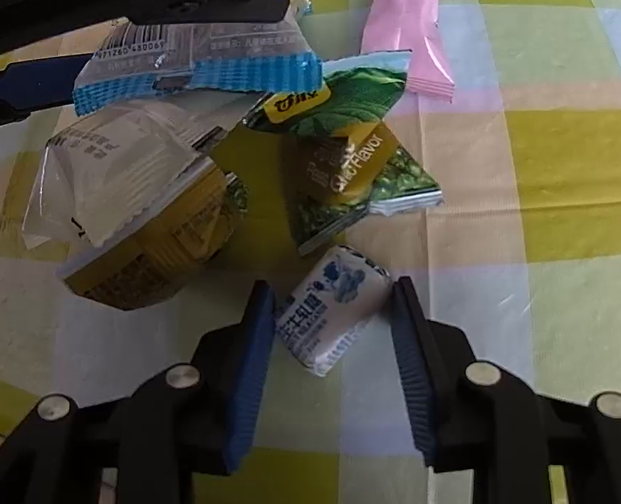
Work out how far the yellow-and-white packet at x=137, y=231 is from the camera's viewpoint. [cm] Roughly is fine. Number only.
10
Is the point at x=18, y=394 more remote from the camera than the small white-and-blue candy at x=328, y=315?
Yep.
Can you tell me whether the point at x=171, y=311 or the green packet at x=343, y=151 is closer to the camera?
green packet at x=343, y=151
